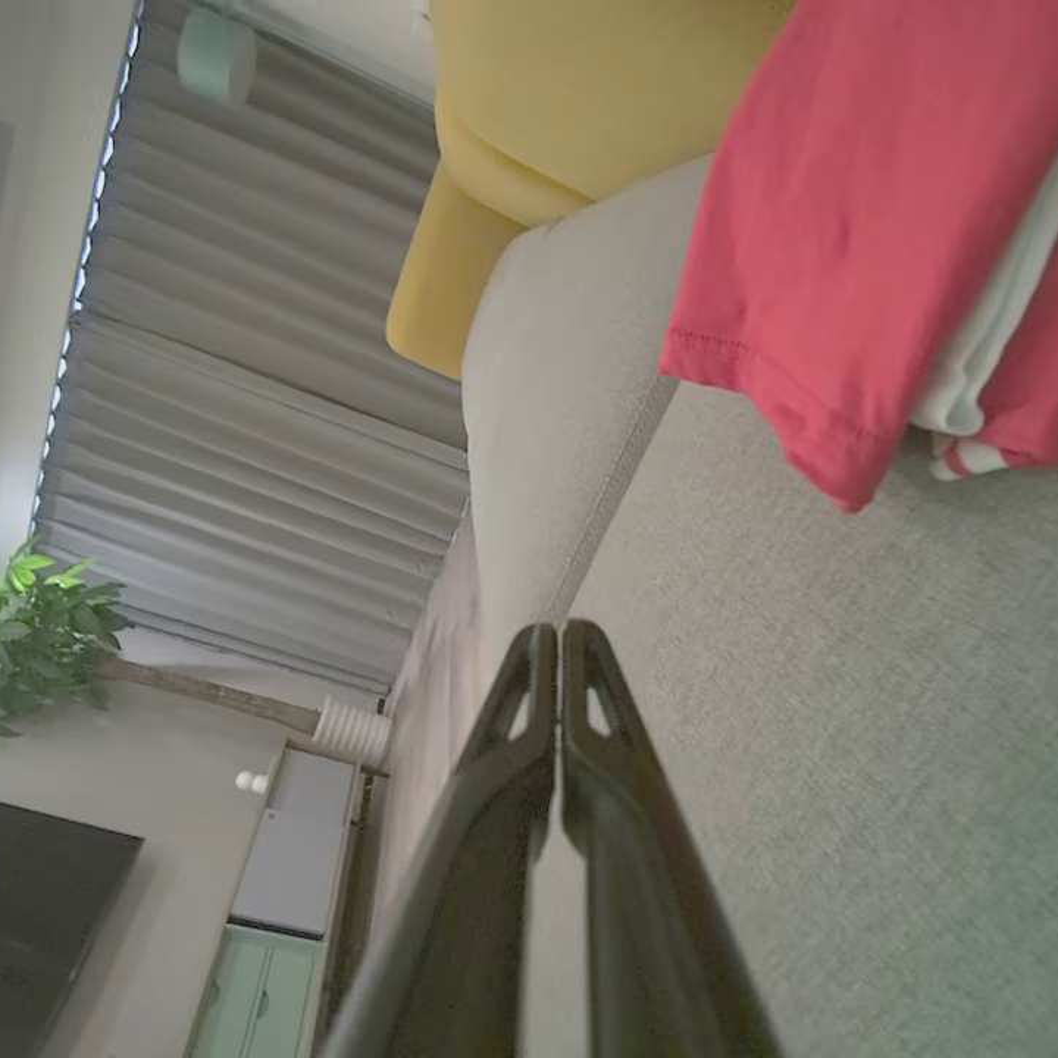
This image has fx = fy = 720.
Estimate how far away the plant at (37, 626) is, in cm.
310.1
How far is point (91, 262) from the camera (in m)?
3.257
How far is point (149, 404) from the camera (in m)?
3.528
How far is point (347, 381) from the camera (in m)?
3.575
